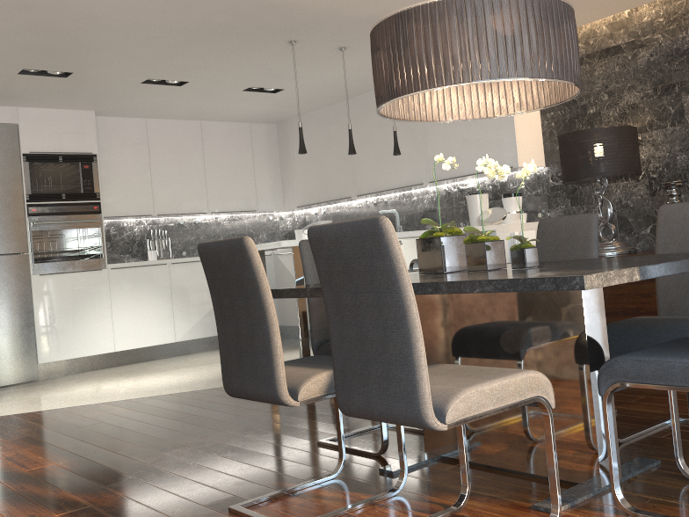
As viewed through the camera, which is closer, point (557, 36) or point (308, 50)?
point (557, 36)

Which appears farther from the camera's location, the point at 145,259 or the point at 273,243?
the point at 145,259

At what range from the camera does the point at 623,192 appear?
590 centimetres

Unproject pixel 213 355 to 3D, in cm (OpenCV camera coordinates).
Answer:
(-128, 96, 790)

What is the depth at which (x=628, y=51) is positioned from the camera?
5.75 meters

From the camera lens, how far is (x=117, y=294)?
25.6 feet

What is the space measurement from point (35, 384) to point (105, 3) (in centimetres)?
375

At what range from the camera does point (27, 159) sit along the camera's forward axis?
7.41 m

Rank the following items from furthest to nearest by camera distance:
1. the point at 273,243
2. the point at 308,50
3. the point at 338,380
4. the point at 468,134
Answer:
the point at 468,134 > the point at 308,50 > the point at 273,243 > the point at 338,380

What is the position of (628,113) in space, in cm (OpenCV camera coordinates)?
(221, -113, 580)

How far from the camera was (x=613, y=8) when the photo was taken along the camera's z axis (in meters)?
5.47

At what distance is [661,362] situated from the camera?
2.17m

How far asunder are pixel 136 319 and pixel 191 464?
453 cm

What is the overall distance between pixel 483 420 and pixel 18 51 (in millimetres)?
4364

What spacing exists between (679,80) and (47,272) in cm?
574

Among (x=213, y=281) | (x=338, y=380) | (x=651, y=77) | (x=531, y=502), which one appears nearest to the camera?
(x=338, y=380)

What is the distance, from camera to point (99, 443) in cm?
430

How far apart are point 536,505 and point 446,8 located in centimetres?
167

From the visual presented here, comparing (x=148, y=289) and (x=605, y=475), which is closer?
(x=605, y=475)

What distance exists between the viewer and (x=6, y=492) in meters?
3.51

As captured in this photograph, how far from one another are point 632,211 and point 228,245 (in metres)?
4.18

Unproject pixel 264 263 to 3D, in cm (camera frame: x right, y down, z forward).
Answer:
(-56, 3, 556)

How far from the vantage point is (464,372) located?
2.30 m
